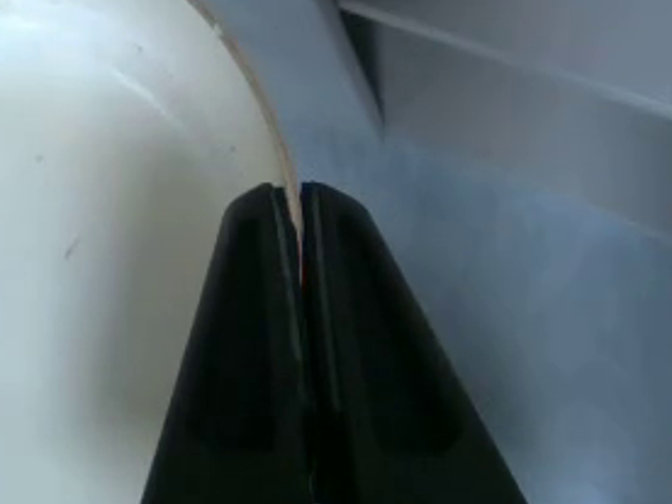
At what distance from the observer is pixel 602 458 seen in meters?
0.89

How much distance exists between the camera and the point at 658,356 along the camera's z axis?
2.942 feet

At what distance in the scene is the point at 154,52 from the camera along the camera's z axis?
0.498ft

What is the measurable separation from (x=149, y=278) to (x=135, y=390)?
0.02m

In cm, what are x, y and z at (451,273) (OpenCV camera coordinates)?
(12.9, 2.5, 94.6)

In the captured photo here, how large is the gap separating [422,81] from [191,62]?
625 mm

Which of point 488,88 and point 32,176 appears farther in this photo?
point 488,88

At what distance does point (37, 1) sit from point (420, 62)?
0.62m

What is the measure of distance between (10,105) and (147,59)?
1.39 inches

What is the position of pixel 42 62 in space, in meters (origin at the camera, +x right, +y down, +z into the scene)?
(-0.063, -0.041, 0.162)

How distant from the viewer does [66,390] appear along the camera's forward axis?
0.516ft

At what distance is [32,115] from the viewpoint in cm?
16.3

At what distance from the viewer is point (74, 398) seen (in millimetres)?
157

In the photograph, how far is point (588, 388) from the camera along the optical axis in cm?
90.5

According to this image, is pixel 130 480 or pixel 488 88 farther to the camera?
pixel 488 88

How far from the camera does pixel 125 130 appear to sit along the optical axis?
0.520 feet

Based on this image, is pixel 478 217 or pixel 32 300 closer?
pixel 32 300

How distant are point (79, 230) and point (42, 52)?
3.9 centimetres

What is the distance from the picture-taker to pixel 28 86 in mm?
163

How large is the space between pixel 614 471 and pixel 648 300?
185 mm

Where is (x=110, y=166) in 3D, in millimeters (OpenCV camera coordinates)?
(-47, -18, 160)
